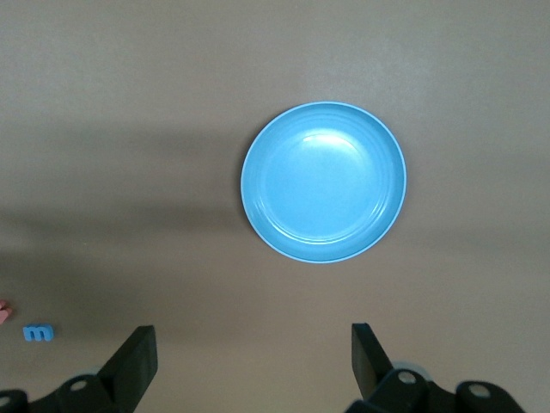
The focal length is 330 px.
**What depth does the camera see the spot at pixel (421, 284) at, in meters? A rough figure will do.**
about 0.46 meters

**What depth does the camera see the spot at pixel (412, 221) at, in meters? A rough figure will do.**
about 0.43 meters

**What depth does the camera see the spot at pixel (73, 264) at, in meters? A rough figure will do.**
about 0.45 meters

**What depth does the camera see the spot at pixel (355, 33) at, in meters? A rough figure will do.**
about 0.37 meters

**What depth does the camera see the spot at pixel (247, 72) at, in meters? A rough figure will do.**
about 0.38 meters

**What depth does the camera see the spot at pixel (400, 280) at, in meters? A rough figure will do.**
about 0.46 meters

